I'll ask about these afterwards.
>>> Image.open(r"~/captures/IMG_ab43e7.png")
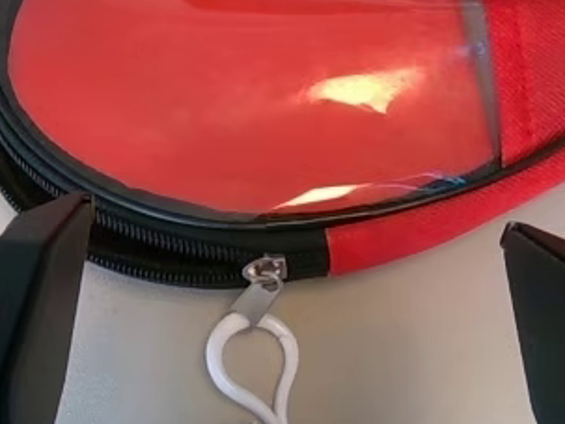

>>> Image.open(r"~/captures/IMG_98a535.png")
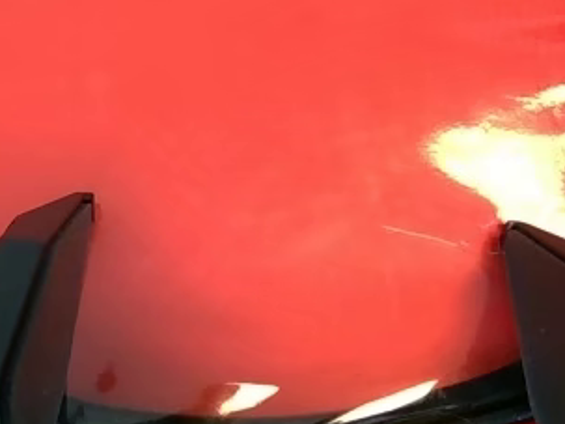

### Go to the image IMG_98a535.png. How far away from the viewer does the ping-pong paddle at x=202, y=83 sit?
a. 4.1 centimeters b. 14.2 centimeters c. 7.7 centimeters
b

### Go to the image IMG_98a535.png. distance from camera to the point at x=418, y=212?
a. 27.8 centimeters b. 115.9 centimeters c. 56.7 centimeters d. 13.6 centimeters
d

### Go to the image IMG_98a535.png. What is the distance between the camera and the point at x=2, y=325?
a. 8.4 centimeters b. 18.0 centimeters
a

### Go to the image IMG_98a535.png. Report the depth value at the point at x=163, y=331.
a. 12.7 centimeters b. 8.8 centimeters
a

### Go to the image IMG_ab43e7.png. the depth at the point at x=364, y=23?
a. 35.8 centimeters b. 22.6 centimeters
b

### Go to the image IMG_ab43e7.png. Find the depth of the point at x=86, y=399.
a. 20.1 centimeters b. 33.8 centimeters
a

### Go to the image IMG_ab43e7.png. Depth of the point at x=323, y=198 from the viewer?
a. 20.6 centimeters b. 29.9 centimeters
a

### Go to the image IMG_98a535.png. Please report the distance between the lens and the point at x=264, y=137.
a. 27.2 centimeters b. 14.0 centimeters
b

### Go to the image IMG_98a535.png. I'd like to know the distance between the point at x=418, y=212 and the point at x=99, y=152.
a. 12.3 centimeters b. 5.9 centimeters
b

